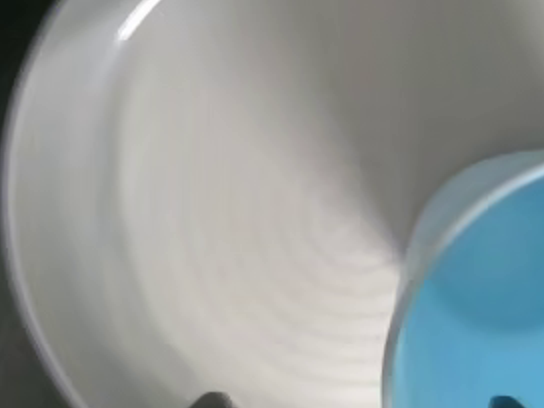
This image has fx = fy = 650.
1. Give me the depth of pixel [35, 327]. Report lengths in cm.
18.5 cm
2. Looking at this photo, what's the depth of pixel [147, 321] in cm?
19.9 cm
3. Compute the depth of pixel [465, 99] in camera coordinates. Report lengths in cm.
17.5 cm
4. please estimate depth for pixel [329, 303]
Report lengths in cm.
19.2 cm
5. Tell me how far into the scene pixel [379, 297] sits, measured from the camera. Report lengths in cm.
18.9 cm
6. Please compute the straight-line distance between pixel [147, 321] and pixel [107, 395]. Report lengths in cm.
2.3 cm
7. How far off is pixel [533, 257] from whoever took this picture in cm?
17.7 cm
